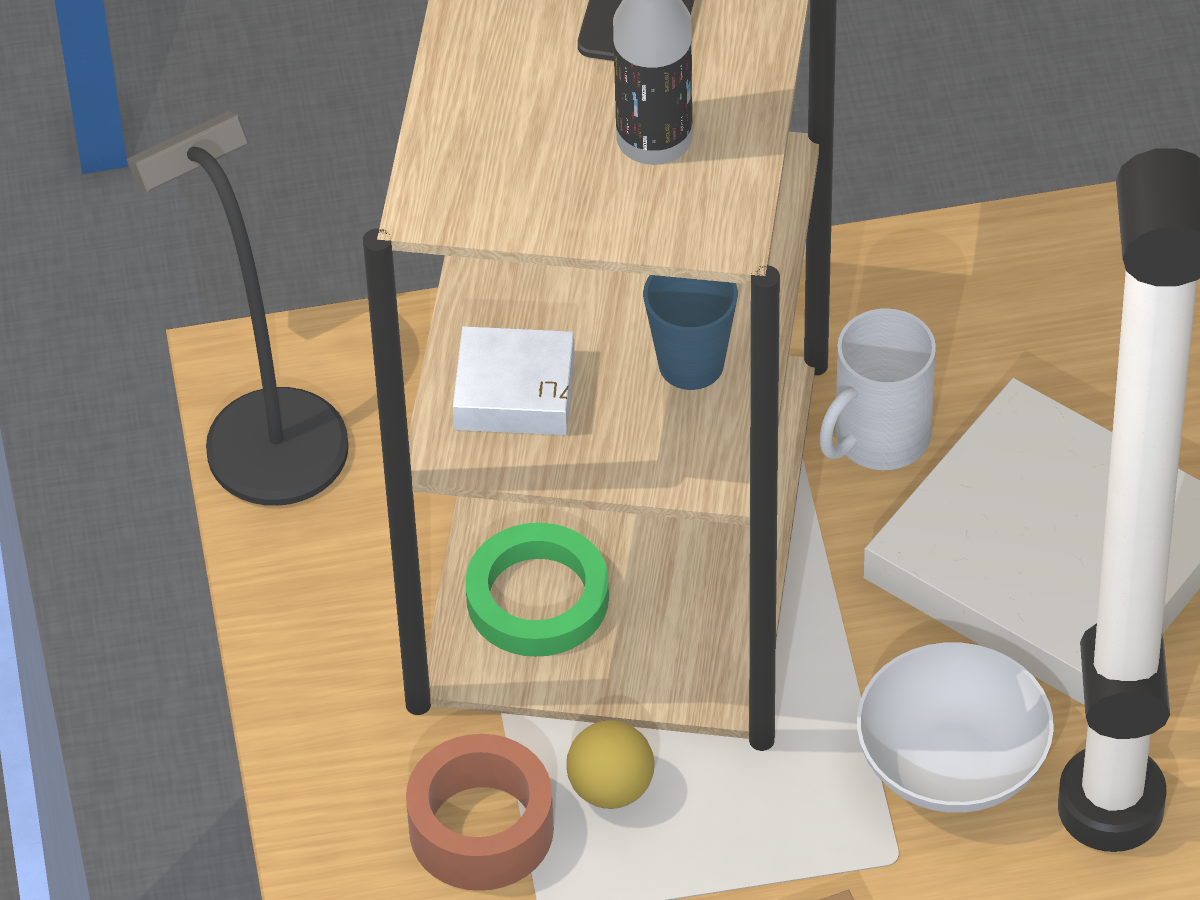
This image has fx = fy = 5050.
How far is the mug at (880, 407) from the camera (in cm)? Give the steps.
True span ≈ 13.0 cm
Edge pixels: (869, 467), (900, 310)
Apparent span = √((900 − 869)² + (467 − 310)²) = 160 px
Depth = focal length × true span / apparent span = 5050 × 13.0 / 160 = 410.3 cm
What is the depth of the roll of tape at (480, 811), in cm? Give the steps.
True span ≈ 10.8 cm
Edge pixels: (408, 816), (552, 807)
Apparent span = √((552 − 408)² + (816 − 807)²) = 144 px
Depth = focal length × true span / apparent span = 5050 × 10.8 / 144 = 378.8 cm
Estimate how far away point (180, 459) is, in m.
5.235
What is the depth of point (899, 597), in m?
3.947
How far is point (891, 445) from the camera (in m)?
4.000
